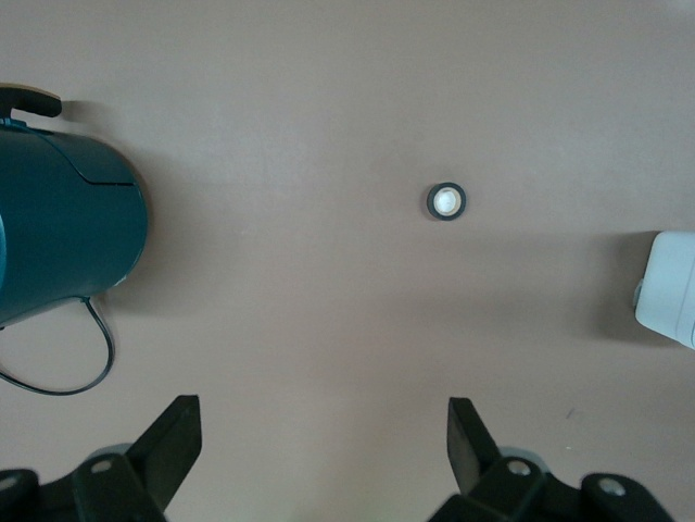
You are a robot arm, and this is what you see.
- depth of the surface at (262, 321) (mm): 634
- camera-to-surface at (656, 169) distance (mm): 585
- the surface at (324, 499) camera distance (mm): 683
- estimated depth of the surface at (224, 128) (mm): 590
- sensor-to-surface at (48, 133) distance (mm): 513
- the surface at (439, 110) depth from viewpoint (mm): 579
